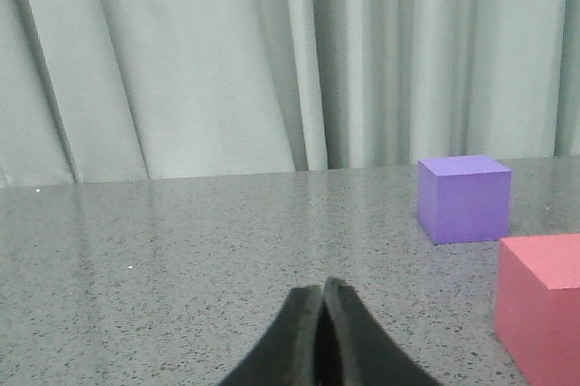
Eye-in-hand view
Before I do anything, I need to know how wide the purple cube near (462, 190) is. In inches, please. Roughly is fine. 3 inches
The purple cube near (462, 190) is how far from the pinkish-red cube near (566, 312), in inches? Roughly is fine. 7 inches
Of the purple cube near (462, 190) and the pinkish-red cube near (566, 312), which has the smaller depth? the pinkish-red cube
